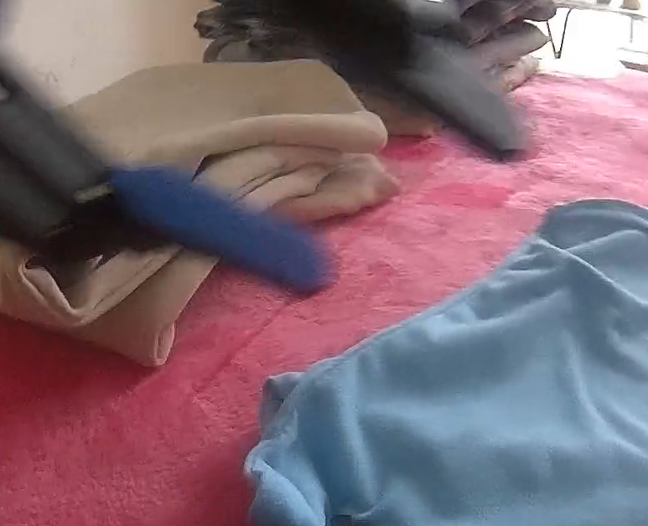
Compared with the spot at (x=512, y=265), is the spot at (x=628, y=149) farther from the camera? Yes.
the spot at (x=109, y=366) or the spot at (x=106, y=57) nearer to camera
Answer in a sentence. Of the two, the spot at (x=109, y=366) and the spot at (x=106, y=57), the one nearest the camera is the spot at (x=109, y=366).
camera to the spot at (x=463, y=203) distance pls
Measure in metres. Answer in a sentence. The spot at (x=463, y=203) sits 0.333 meters from the camera.
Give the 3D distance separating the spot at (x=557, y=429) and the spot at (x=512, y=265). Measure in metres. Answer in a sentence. The segment joining the spot at (x=557, y=429) and the spot at (x=512, y=265) has a length of 0.090 meters.
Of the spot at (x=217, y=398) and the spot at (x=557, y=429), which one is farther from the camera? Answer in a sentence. Comparing the spot at (x=217, y=398) and the spot at (x=557, y=429), the more distant object is the spot at (x=217, y=398).
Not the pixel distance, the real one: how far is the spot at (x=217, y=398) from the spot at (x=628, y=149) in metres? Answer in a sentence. The real-world distance between the spot at (x=217, y=398) and the spot at (x=628, y=149) is approximately 0.353 meters.
